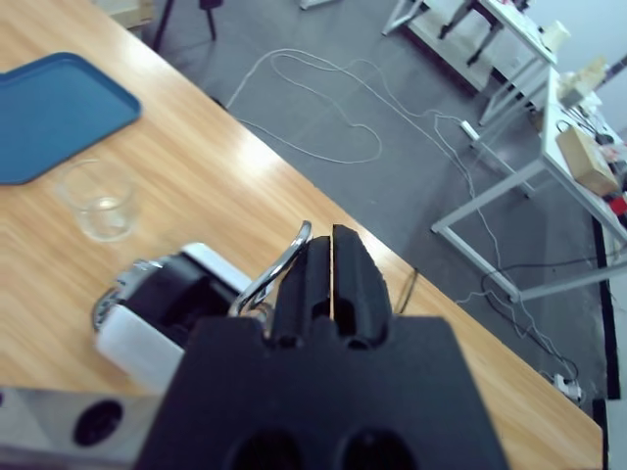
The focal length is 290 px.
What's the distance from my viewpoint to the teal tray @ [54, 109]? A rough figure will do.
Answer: 0.42 meters
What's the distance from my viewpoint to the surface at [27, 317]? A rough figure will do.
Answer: 0.31 meters
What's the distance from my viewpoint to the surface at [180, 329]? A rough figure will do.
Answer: 0.19 meters
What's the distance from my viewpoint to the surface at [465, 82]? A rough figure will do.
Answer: 3.15 meters
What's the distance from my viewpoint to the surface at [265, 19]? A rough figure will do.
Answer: 2.05 meters
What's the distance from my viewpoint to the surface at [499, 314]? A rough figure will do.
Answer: 1.77 meters
